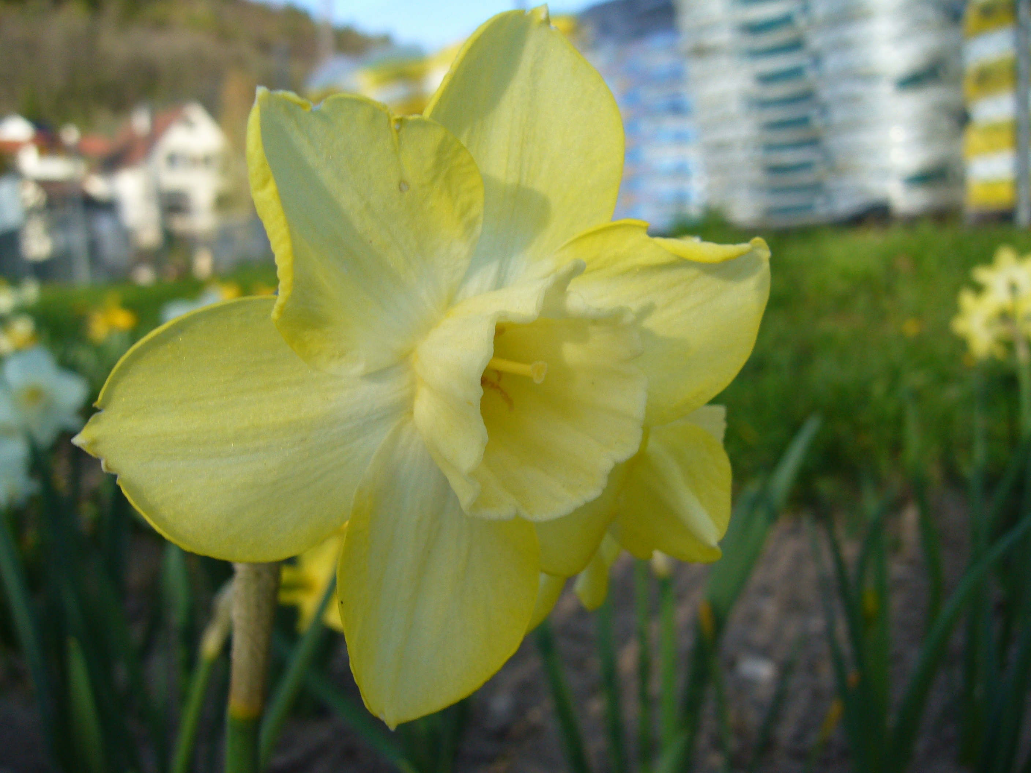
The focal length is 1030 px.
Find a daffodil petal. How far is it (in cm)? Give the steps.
Location: (239, 434)
Edge pixels: (94, 415), (372, 452)
Apparent size = sqrt((372 - 94)**2 + (452 - 415)**2) = 280 px
Physical size ~ 3.8 cm
Depth = focal length * physical size / apparent size = 1030 * 3.8 / 280 = 14.0 cm
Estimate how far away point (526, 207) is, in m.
0.15
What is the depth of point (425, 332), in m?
0.15
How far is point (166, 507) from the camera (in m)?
0.14
